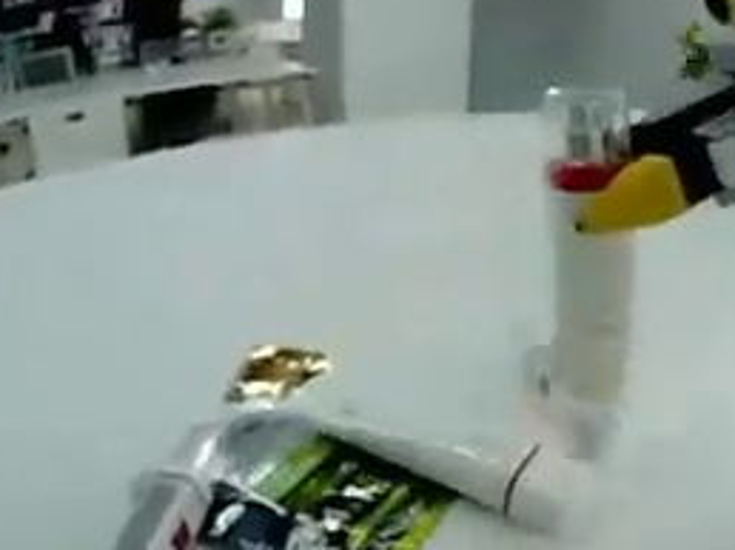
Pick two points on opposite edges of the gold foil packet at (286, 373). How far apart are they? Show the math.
Real span ≈ 6.3 cm
Edge pixels: (237, 373), (323, 373)
Apparent span = 323 − 237 = 86 px
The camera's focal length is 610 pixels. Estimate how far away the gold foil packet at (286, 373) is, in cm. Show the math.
Depth = focal length × real span / apparent span = 610 × 6.3 / 86 = 44.7 cm
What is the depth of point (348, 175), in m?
0.862
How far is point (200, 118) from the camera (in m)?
2.909
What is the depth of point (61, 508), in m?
0.291
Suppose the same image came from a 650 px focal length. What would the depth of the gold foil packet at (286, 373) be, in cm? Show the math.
Depth = focal length × real span / apparent span = 650 × 6.3 / 86 = 47.6 cm
